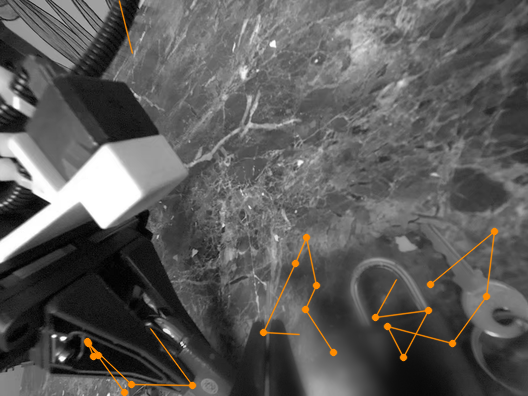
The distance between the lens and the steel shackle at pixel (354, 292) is 94 mm.
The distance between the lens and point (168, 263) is 204 mm.
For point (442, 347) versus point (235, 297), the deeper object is point (235, 297).
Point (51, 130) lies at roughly 75 mm from the camera.
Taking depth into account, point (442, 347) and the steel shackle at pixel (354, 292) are 32 mm apart.
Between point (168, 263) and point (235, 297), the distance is 91 mm.
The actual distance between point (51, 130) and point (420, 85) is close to 148 mm.
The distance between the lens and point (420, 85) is 102 mm.
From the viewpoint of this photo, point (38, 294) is 94 mm away.
